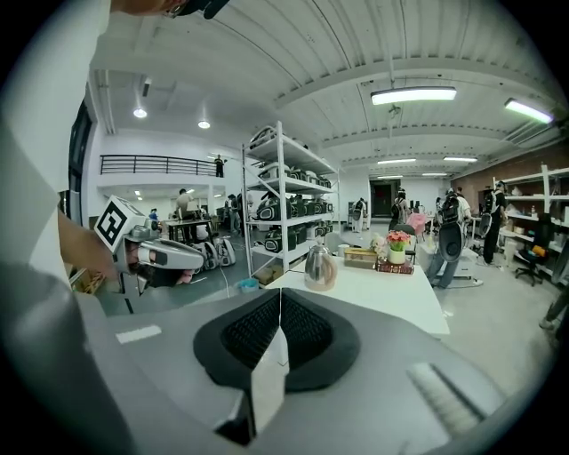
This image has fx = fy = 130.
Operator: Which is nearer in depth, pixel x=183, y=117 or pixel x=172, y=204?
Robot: Pixel x=183, y=117 is closer.
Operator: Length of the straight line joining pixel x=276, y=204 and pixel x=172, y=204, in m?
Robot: Somewhere around 7.44 m.
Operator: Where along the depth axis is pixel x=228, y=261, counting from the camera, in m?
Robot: 2.02 m or so.
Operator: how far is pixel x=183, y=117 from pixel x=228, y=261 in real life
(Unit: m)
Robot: Approximately 4.69 m.
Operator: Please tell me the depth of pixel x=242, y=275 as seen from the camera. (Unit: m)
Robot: Roughly 1.77 m.
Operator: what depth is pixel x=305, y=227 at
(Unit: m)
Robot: Looks like 1.95 m.
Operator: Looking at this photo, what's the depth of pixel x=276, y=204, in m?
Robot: It's 1.36 m away.
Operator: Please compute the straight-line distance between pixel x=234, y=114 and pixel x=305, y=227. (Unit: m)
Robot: About 3.89 m, straight-line.
